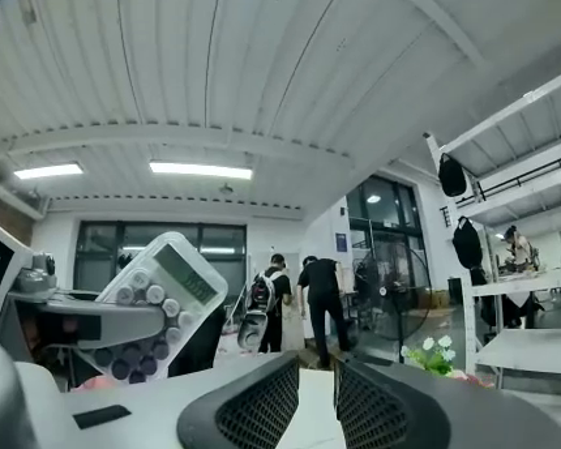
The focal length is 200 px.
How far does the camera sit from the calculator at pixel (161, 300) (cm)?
About 16.8 centimeters
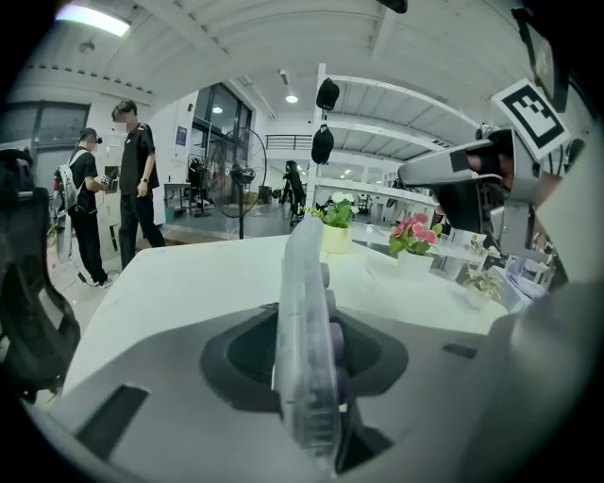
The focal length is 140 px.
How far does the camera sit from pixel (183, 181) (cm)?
About 270.1 centimeters
